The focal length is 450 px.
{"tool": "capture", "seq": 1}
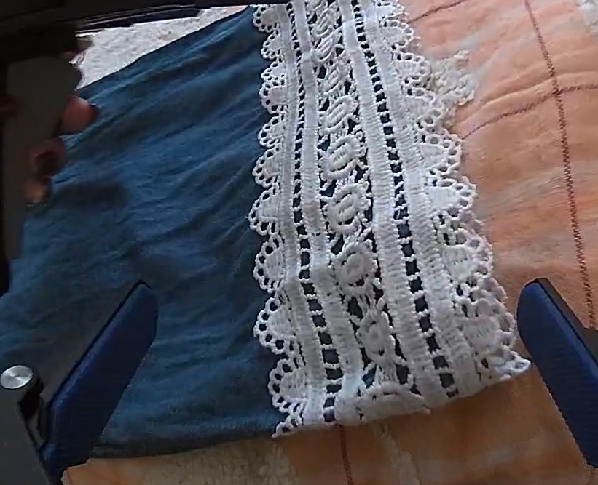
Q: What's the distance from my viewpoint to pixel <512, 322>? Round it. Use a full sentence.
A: The depth of pixel <512, 322> is 0.11 meters.
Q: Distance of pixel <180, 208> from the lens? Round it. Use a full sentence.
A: Pixel <180, 208> sits 0.18 meters from the camera.
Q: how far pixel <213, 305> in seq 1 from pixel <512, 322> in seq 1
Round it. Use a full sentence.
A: Measured point to point, pixel <213, 305> in seq 1 and pixel <512, 322> in seq 1 are 0.10 meters apart.
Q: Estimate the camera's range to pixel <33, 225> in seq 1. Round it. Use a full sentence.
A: The range from the camera to pixel <33, 225> in seq 1 is 0.24 meters.
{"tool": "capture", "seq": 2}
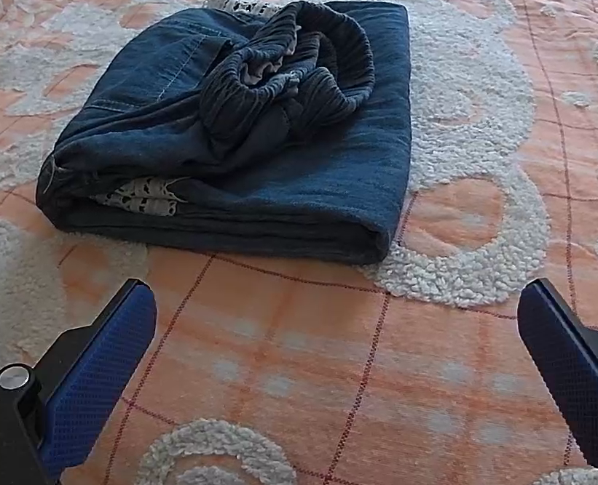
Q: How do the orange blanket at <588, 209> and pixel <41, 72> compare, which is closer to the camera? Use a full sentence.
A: Comparing the orange blanket at <588, 209> and pixel <41, 72>, the smaller distance from the camera belongs to the orange blanket at <588, 209>.
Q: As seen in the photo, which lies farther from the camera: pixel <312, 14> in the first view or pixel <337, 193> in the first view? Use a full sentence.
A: Between pixel <337, 193> in the first view and pixel <312, 14> in the first view, the one that lies farther from the camera is pixel <312, 14> in the first view.
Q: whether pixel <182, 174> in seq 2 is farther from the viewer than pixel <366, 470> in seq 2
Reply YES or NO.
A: YES
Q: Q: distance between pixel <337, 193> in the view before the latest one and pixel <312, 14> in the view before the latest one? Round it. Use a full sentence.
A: Measured in 3D, the distance from pixel <337, 193> in the view before the latest one to pixel <312, 14> in the view before the latest one is 0.10 meters.
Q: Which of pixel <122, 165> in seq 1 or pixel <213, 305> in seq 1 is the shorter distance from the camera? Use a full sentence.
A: Checking pixel <122, 165> in seq 1 against pixel <213, 305> in seq 1, the one with less depth is pixel <213, 305> in seq 1.
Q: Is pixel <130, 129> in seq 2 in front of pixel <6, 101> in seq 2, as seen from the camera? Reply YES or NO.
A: YES
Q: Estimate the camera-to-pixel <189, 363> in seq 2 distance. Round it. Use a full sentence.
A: Pixel <189, 363> in seq 2 lies at roughly 0.17 meters from the camera.
